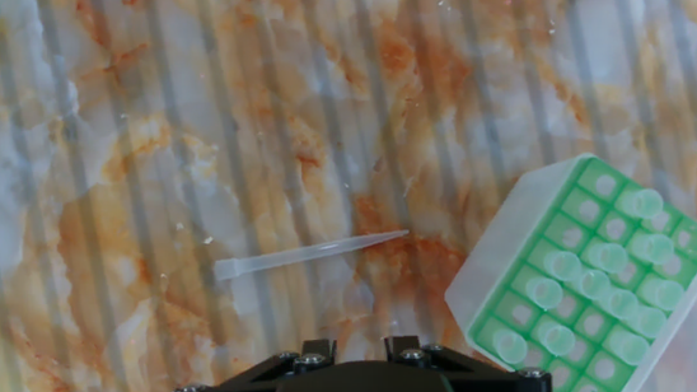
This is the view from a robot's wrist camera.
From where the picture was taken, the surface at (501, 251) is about 13.9 in away.
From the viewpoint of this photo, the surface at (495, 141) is 17.7 in away.
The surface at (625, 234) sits 12.2 in from the camera.
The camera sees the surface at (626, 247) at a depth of 12.1 in.
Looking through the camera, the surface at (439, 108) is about 17.7 in away.
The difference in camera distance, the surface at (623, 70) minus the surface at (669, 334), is 5.1 in.
